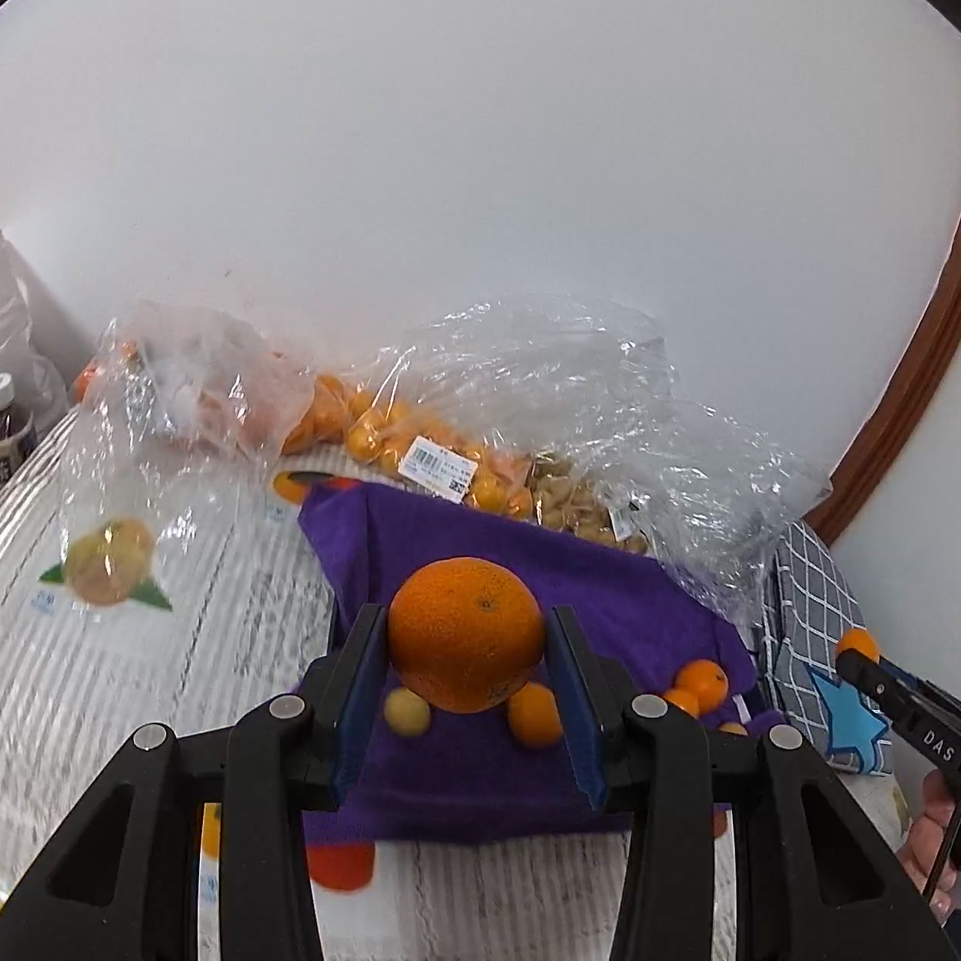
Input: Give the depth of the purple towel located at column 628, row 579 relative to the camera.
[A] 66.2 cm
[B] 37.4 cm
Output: [B]
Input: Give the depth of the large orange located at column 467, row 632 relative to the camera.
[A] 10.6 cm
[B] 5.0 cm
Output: [A]
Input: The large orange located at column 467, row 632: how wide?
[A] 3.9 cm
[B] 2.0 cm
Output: [A]
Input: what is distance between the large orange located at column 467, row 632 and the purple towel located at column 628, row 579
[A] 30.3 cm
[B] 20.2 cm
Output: [A]
